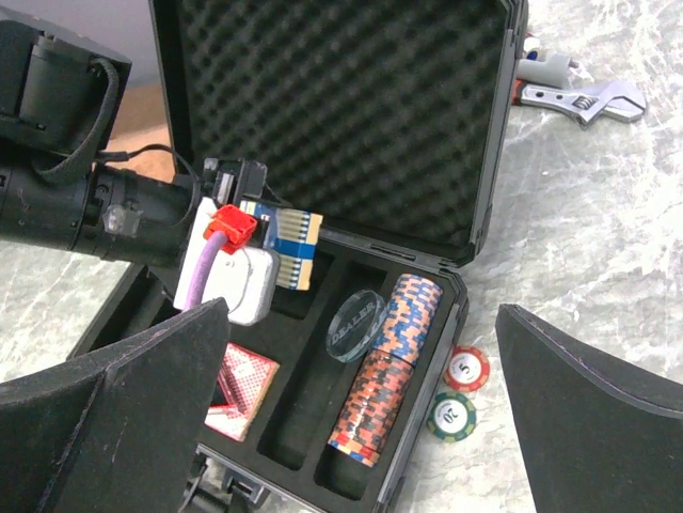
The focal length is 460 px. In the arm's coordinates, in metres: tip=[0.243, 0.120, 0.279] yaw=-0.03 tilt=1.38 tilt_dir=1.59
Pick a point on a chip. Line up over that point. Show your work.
Chip: at (453, 416)
Spot straight below the gripper: (457, 432)
Error right in the image: about -0.001 m
Error up in the image: about 0.013 m
Image right, in the arm's axes = (cos(yaw), sin(yaw)) = (cos(-0.03), sin(-0.03)) = (1.000, -0.030)
Image up, in the arm's axes = (-sin(yaw), cos(yaw)) = (0.030, 1.000)
Move = error right * image right + error up * image up = -0.001 * (1.000, -0.030) + 0.013 * (0.030, 1.000) = (-0.001, 0.013) m
Target = tip + move = (0.243, 0.120) + (-0.001, 0.013) = (0.242, 0.133) m
Length of the move = sqrt((-0.001)^2 + 0.013^2) = 0.013 m
Lined up before moving (within 0.02 m)? 0.013 < 0.02, so yes
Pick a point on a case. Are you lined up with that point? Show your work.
Case: at (348, 91)
Spot straight below the gripper: (457, 432)
Error right in the image: about -0.054 m
Error up in the image: about 0.252 m
Image right, in the arm's axes = (cos(yaw), sin(yaw)) = (cos(-0.03), sin(-0.03)) = (1.000, -0.030)
Image up, in the arm's axes = (-sin(yaw), cos(yaw)) = (0.030, 1.000)
Move = error right * image right + error up * image up = -0.054 * (1.000, -0.030) + 0.252 * (0.030, 1.000) = (-0.046, 0.254) m
Target = tip + move = (0.243, 0.120) + (-0.046, 0.254) = (0.197, 0.374) m
Length of the move = sqrt((-0.046)^2 + 0.254^2) = 0.258 m
Lined up (within 0.02 m)? 0.258 >= 0.02, so no
